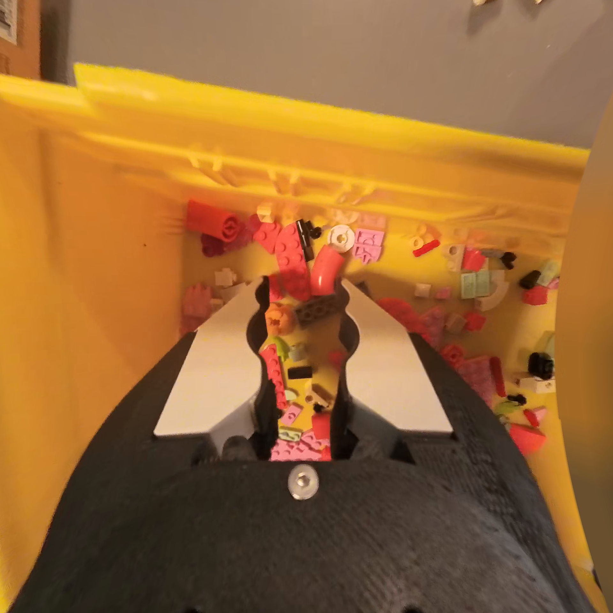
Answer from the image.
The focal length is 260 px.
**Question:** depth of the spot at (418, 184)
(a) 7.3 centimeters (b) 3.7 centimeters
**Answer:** (a) 7.3 centimeters

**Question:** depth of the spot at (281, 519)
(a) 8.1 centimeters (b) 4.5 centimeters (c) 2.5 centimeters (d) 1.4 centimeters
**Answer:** (b) 4.5 centimeters

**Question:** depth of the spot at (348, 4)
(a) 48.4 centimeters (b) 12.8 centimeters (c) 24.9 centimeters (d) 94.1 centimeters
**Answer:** (b) 12.8 centimeters

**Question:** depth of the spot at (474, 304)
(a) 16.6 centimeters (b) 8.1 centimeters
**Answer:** (a) 16.6 centimeters

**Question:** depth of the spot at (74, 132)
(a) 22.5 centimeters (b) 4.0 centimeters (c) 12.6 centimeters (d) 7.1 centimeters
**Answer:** (d) 7.1 centimeters

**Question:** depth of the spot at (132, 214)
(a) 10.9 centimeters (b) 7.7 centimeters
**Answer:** (a) 10.9 centimeters

